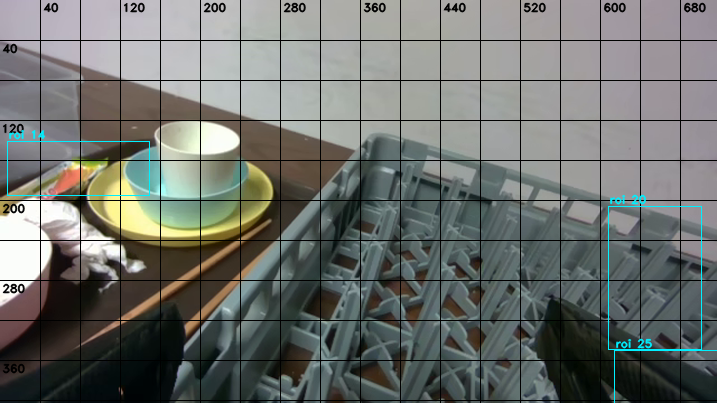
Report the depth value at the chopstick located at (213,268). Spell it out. thirty-three centimetres
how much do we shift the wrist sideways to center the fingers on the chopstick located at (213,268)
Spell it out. left thirteen centimetres
